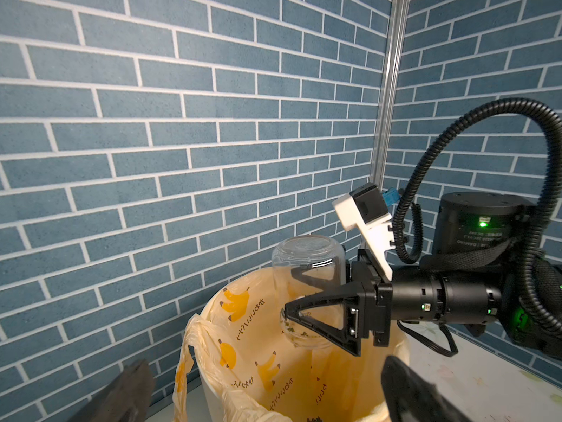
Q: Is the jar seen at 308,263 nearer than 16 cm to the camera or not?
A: no
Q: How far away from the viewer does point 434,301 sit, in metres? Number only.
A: 0.229
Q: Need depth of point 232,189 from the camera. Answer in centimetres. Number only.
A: 51.9
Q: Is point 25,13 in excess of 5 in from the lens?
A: yes
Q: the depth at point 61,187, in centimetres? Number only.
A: 32.8
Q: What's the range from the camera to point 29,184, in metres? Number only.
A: 0.304
